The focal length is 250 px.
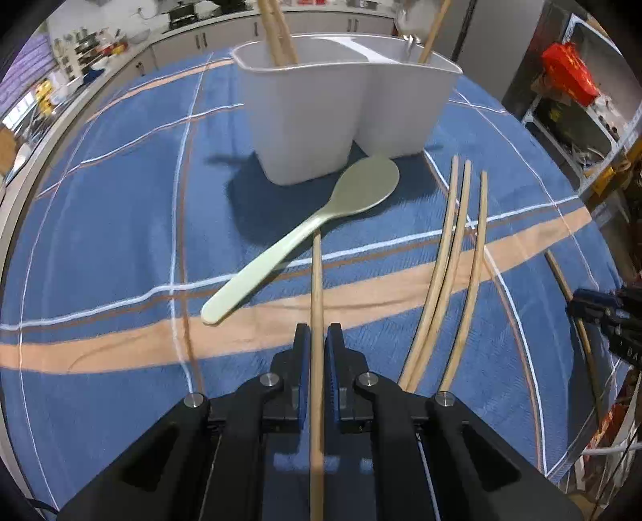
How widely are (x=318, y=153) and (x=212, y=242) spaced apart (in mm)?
91

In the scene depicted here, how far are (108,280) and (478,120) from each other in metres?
0.454

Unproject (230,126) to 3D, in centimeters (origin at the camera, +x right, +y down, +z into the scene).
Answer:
(-8.7, -13.8, 20.2)

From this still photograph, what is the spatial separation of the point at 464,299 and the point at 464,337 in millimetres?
27

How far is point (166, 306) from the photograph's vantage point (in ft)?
0.423

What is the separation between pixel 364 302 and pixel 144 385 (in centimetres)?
14.4

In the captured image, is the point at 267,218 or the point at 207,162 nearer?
the point at 267,218

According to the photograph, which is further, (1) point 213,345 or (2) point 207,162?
(2) point 207,162

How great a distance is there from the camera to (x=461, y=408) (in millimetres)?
58

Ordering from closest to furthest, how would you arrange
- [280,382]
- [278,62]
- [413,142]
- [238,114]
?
[280,382]
[278,62]
[413,142]
[238,114]

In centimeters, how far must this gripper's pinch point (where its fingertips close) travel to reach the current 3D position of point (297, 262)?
4.3

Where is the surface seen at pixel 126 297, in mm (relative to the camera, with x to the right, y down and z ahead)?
(-130, 21, 128)

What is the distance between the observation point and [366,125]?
15.5 centimetres

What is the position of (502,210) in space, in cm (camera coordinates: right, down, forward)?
(17.0, -5.3, 17.9)

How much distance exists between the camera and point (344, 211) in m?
0.158

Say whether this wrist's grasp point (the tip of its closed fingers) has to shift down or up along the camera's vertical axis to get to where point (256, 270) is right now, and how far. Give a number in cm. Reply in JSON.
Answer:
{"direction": "up", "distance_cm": 3.3}

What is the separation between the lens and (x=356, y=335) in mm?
130

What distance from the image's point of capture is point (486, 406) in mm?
112

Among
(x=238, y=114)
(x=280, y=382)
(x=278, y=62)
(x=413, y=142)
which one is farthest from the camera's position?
(x=238, y=114)

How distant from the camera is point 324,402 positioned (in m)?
0.114

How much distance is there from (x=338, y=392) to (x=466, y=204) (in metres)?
0.179

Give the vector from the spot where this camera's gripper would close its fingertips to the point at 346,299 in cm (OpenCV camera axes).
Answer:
(1.5, -1.7, 0.8)

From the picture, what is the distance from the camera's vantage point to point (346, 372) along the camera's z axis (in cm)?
8.4

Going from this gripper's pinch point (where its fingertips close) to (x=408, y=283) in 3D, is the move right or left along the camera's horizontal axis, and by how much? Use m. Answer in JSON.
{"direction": "right", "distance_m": 0.055}

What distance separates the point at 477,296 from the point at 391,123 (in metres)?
0.135

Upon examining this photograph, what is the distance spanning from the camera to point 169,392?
0.108m

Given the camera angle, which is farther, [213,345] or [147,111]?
[147,111]
